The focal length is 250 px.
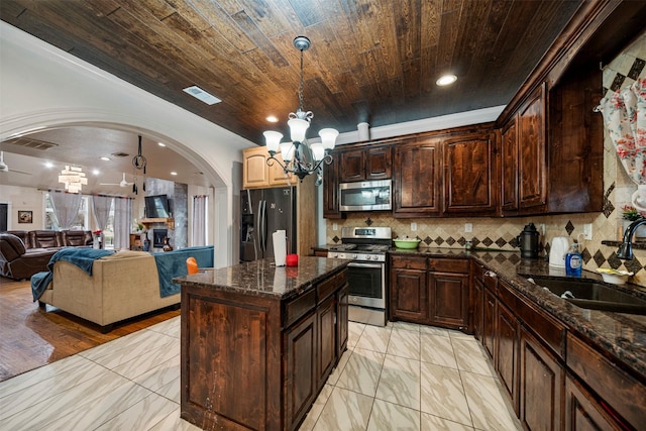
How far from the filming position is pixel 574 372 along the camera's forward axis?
3.26 feet

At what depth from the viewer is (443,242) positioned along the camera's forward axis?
137 inches

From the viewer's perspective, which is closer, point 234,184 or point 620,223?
point 620,223

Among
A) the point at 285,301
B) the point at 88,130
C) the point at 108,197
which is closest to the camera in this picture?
the point at 285,301

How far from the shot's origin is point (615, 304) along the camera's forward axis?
4.15ft

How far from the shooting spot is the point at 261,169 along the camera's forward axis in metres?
3.76

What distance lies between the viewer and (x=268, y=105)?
9.84ft

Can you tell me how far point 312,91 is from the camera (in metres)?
2.68

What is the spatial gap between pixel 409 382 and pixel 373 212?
2184 millimetres

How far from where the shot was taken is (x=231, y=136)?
3914mm

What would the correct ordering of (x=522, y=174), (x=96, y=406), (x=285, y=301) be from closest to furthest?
(x=285, y=301) < (x=96, y=406) < (x=522, y=174)

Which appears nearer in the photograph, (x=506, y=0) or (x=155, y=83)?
(x=506, y=0)

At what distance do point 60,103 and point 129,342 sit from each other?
2.41m

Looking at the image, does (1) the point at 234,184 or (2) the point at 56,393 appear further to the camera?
(1) the point at 234,184

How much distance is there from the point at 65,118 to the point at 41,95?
20 cm

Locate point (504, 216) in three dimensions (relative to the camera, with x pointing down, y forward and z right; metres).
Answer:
(0.01, 2.86, 2.07)

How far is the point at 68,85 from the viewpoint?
2152 millimetres

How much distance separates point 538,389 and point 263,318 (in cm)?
144

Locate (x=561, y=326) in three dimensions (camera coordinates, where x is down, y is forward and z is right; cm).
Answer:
(48, 108, 103)

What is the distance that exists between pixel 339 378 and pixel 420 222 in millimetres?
2329

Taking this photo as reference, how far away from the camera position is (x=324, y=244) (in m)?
4.08

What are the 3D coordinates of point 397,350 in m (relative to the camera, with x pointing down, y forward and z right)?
(1.37, 2.54, 0.75)

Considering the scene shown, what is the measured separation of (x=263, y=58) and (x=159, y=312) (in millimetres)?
3665
